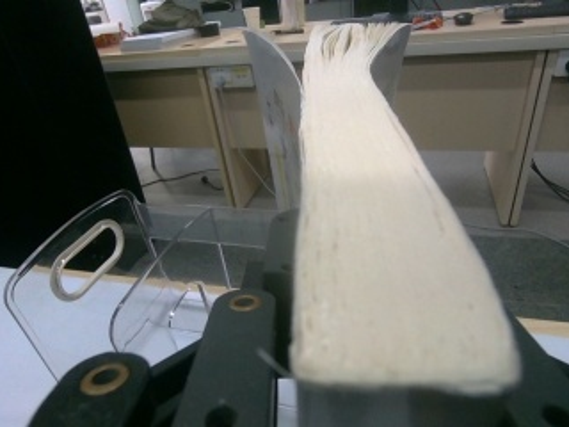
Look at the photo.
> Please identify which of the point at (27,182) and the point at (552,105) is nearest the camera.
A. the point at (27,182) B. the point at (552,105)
B
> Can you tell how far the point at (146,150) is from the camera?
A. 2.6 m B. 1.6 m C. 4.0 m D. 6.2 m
A
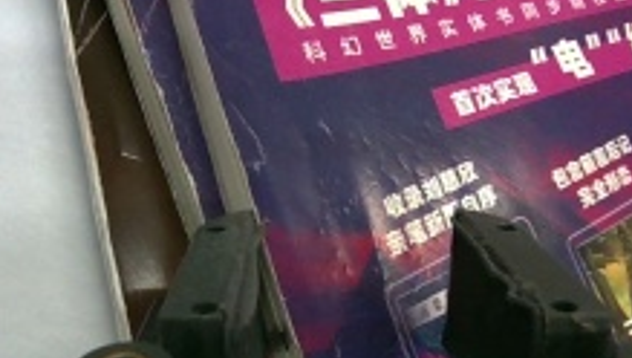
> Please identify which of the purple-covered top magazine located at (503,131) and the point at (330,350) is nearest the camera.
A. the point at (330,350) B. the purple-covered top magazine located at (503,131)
A
